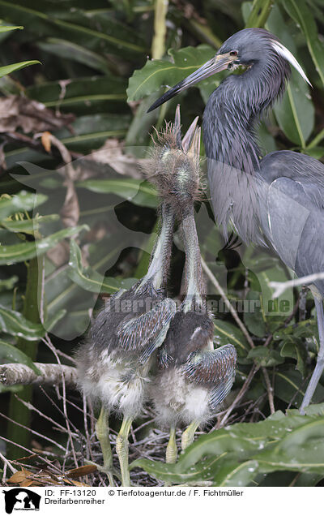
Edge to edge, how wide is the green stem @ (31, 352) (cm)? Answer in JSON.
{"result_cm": 3.1}

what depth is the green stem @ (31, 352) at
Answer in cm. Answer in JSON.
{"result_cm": 136.9}

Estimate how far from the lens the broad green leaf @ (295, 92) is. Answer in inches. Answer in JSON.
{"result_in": 56.1}

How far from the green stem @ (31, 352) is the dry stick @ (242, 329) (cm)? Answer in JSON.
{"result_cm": 33.4}

